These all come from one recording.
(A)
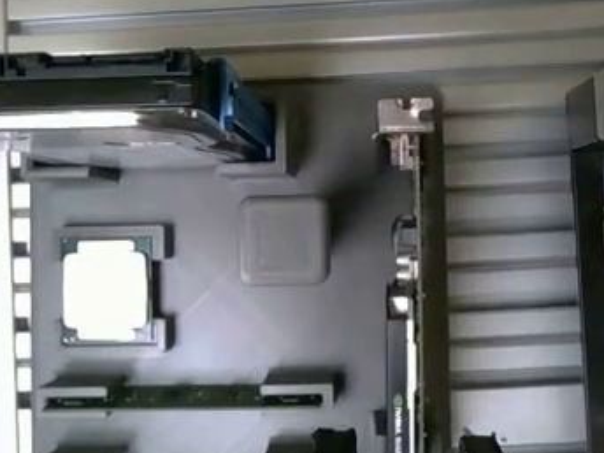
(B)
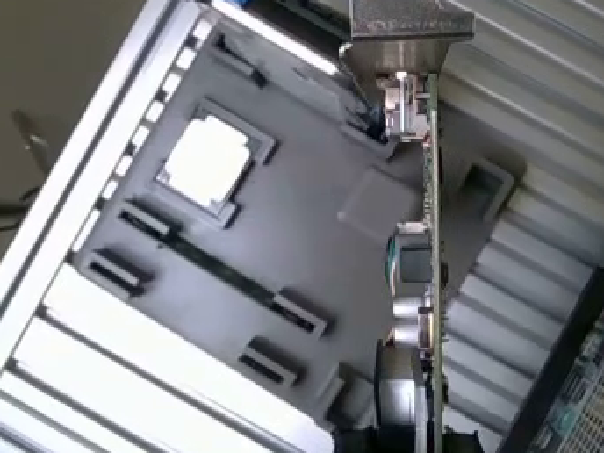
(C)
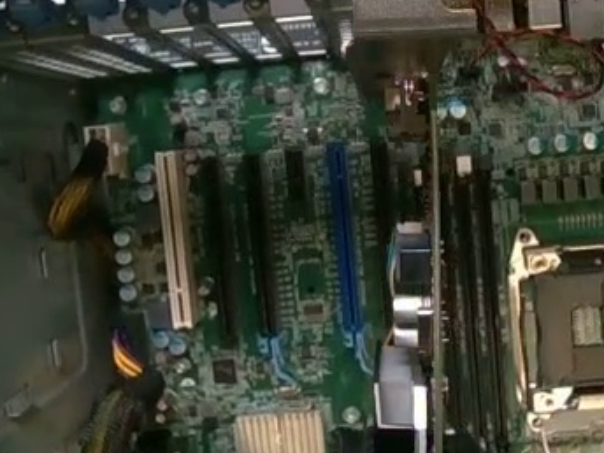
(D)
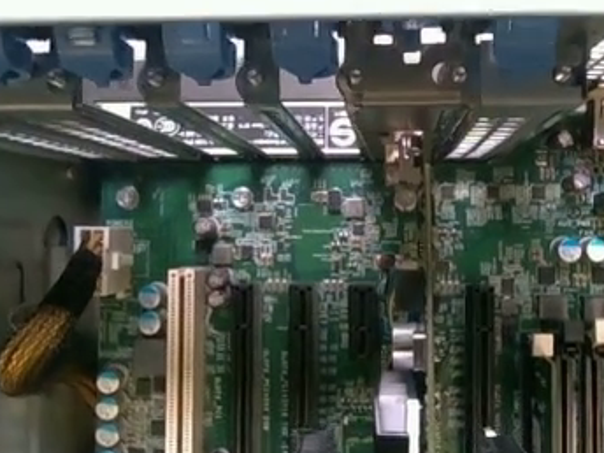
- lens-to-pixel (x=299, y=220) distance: 24.8 centimeters
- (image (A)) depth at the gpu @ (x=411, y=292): 29.1 centimeters
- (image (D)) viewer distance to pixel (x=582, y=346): 22.4 centimeters
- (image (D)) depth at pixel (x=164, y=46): 14.0 centimeters
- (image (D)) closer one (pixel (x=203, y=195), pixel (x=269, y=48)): pixel (x=269, y=48)
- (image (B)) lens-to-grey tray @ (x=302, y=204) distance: 43.8 centimeters
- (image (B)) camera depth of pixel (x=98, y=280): 42.7 centimeters
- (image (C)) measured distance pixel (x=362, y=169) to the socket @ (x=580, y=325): 13.2 centimeters
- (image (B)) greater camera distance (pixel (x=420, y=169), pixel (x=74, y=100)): pixel (x=74, y=100)
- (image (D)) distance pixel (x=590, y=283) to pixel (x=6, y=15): 20.3 centimeters
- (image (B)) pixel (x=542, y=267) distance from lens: 43.0 centimeters
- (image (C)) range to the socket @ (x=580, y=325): 33.4 centimeters
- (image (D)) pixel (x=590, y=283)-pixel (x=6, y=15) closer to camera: pixel (x=6, y=15)
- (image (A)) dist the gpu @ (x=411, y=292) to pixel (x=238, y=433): 13.4 centimeters
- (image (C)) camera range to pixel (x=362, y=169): 33.7 centimeters
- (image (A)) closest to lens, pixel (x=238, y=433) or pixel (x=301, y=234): pixel (x=301, y=234)
